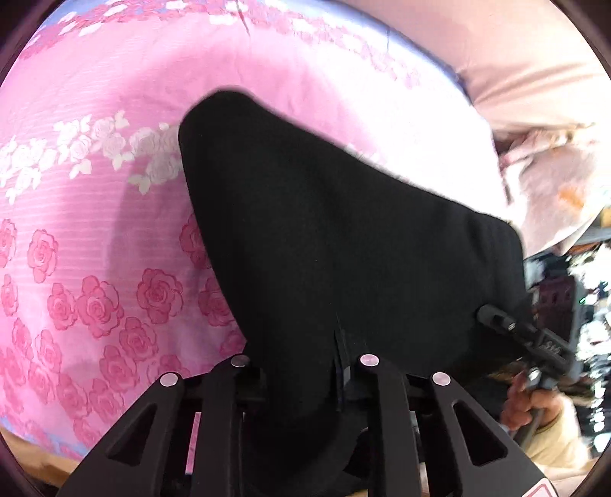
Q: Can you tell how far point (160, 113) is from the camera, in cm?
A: 13.3
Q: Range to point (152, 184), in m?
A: 0.131
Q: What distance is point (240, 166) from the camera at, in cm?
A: 12.3
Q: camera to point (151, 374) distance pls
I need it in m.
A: 0.116
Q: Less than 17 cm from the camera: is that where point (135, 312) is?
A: yes
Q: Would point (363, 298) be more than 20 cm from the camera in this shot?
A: no
